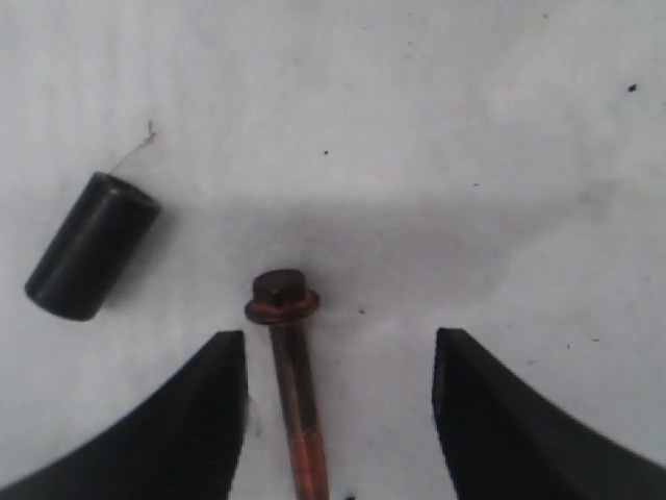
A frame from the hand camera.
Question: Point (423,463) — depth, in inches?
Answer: 6.4in

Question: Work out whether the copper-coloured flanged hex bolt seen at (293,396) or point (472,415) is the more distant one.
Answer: the copper-coloured flanged hex bolt seen at (293,396)

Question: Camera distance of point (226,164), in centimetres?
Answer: 13.7cm

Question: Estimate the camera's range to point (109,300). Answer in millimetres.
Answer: 138mm

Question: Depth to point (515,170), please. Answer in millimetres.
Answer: 151mm

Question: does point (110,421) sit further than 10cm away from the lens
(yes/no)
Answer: yes

